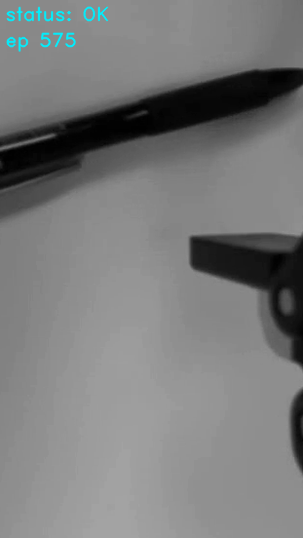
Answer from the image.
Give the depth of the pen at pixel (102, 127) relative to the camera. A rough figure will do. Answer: about 20 centimetres
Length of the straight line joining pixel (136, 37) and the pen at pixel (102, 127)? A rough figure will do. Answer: about 3 centimetres
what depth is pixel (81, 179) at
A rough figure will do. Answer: about 21 centimetres
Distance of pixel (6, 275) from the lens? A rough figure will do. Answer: about 20 centimetres
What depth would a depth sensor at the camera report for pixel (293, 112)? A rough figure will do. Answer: about 23 centimetres
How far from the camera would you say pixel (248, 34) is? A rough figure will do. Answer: about 22 centimetres
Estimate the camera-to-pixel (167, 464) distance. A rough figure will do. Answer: about 23 centimetres
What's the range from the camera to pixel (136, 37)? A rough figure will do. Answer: about 21 centimetres
